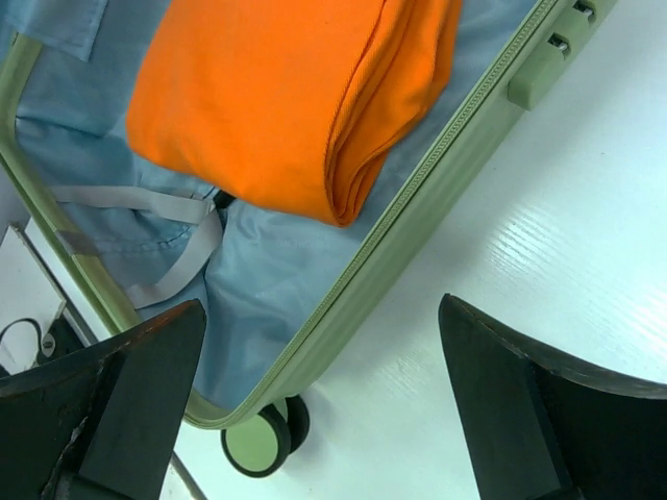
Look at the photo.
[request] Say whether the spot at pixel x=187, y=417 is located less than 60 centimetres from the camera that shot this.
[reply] Yes.
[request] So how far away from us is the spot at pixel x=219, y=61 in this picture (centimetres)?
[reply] The spot at pixel x=219, y=61 sits about 32.9 centimetres away.
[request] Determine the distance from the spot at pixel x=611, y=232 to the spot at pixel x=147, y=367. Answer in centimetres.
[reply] 26.4 centimetres
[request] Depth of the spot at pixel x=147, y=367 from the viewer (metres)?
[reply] About 0.104 metres from the camera.
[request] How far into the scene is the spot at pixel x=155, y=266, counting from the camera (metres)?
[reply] Close to 0.353 metres.
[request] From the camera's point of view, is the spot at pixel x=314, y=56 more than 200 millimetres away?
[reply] Yes.
